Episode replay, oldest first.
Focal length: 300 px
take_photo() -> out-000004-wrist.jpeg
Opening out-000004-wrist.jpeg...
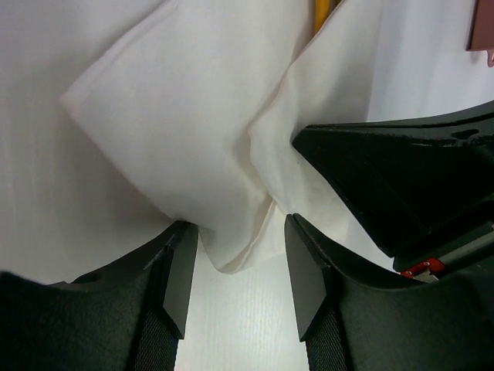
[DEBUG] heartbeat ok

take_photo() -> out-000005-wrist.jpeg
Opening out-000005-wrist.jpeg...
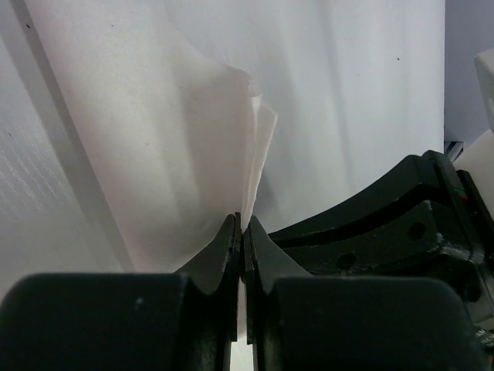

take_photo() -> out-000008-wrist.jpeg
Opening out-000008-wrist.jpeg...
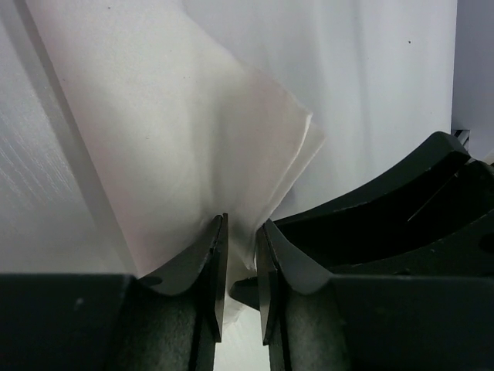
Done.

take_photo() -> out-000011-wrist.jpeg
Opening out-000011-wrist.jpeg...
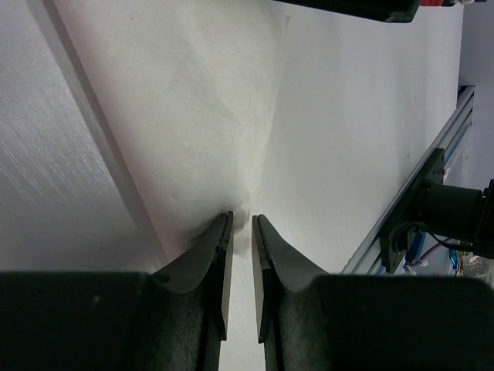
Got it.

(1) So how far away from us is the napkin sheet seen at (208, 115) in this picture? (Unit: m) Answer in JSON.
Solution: {"result_m": 0.136}
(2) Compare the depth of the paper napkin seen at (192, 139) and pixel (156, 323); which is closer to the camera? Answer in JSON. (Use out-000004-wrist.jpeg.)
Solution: {"result": "pixel (156, 323)"}
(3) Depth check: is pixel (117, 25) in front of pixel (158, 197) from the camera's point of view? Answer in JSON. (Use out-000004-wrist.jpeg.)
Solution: {"result": true}
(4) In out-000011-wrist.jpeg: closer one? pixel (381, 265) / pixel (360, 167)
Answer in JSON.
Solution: {"result": "pixel (360, 167)"}
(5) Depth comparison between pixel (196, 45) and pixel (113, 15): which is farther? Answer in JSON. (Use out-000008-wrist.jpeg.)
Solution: {"result": "pixel (196, 45)"}
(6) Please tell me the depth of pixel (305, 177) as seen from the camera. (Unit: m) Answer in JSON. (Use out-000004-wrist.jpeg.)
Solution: {"result_m": 0.186}
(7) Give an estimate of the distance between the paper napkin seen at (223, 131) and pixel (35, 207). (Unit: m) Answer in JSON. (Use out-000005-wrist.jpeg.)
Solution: {"result_m": 0.093}
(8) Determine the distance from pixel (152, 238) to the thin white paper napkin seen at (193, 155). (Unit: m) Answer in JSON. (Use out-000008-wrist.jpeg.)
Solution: {"result_m": 0.043}
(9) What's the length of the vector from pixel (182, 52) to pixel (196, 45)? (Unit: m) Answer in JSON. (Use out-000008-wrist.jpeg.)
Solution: {"result_m": 0.009}
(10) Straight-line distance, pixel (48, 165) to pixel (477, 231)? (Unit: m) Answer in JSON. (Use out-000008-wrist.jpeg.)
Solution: {"result_m": 0.154}
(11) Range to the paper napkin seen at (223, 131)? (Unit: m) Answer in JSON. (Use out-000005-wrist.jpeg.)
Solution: {"result_m": 0.165}
